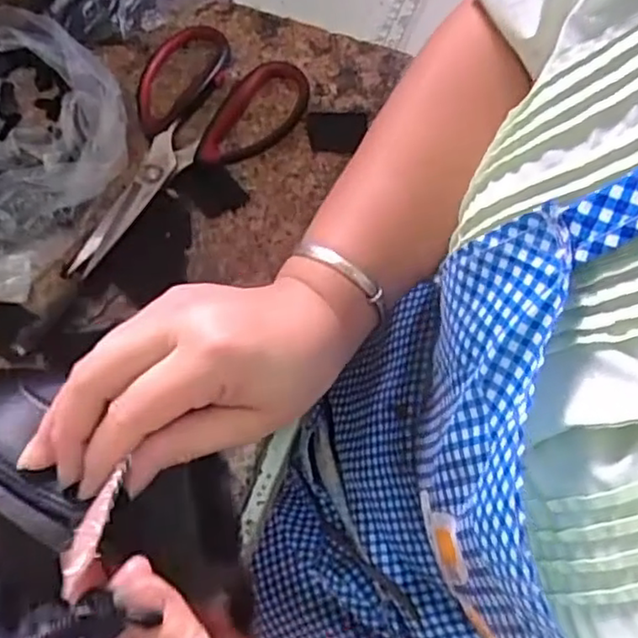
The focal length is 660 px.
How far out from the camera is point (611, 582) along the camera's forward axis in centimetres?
19.2

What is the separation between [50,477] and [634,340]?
0.766 feet

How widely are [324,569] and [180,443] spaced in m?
0.23

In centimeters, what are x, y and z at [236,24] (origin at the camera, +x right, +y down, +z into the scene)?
(-5.8, -20.8, 45.6)

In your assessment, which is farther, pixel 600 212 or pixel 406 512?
pixel 406 512

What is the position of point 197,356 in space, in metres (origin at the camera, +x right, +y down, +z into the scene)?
(-0.046, 0.014, 0.254)

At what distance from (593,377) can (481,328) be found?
1.98 inches

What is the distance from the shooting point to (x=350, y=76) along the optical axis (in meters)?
0.44

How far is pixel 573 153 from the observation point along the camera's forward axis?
0.22 metres

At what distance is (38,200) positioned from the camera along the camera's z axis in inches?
15.28

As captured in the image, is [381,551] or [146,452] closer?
[146,452]

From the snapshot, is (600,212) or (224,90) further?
(224,90)

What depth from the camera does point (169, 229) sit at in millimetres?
404

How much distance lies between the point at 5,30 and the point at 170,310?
28.4 cm

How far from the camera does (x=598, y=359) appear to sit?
0.662 ft

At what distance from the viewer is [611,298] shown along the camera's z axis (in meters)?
0.20

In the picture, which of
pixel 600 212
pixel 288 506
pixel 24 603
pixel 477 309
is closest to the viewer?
pixel 600 212

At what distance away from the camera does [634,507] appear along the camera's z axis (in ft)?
0.62

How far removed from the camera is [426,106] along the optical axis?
0.32m

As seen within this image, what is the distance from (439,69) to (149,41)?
22.4cm

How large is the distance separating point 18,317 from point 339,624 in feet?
0.95

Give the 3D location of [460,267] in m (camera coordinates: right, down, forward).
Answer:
(0.057, -0.021, 0.258)

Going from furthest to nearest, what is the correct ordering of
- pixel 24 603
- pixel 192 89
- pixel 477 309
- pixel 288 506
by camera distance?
pixel 288 506
pixel 192 89
pixel 24 603
pixel 477 309
